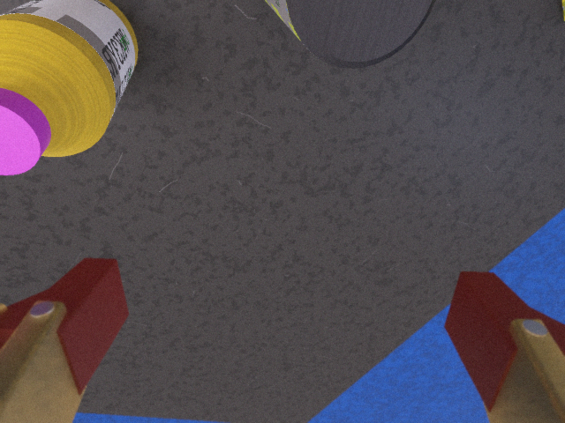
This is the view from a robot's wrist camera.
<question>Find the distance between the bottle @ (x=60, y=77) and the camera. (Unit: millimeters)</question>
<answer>~150 mm</answer>
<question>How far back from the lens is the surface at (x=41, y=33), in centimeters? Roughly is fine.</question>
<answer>~15 cm</answer>
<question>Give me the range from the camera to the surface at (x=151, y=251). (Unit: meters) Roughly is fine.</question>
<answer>~0.37 m</answer>
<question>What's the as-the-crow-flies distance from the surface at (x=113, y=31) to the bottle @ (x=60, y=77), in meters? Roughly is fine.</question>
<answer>~0.07 m</answer>
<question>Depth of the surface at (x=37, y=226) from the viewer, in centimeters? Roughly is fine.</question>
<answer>~32 cm</answer>
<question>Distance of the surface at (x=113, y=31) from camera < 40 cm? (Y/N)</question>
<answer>Y</answer>
